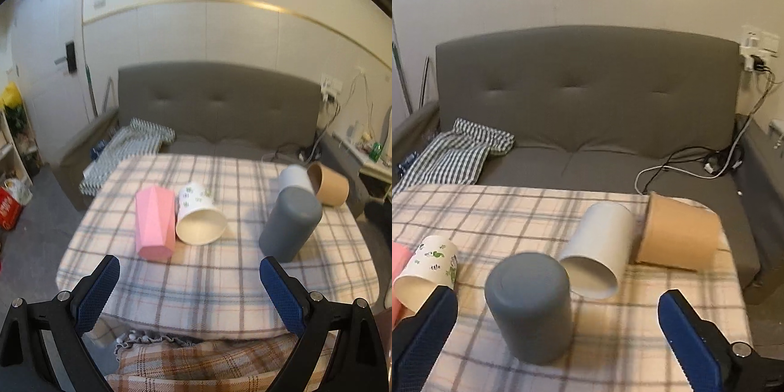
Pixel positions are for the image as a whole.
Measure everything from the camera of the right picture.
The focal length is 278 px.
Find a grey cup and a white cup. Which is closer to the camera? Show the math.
Grey cup: at (530, 308), depth ≈ 19.0 cm
White cup: at (597, 256), depth ≈ 26.4 cm
Compare the depths: 19.0 < 26.4
Closer to the camera: grey cup
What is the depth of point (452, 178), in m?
0.827
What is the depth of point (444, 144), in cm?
92.2
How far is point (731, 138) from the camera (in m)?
0.812
